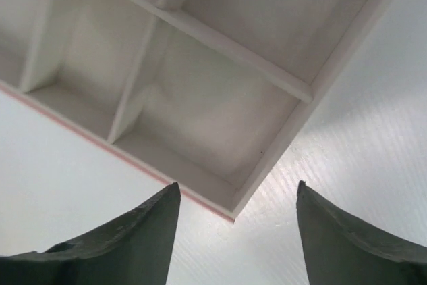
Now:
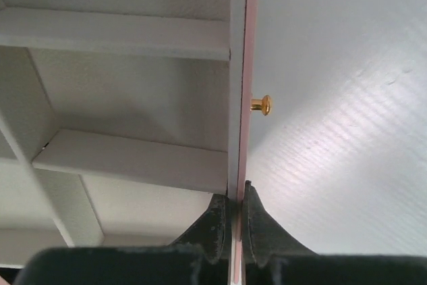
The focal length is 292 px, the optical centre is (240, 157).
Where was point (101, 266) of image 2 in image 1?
on the gripper
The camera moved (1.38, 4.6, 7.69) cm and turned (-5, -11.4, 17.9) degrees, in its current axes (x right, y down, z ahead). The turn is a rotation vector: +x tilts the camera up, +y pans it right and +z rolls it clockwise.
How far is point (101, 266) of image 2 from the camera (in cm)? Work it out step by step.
In image 1: it moves with the camera, so can't triangulate
Depth: about 3.2 cm
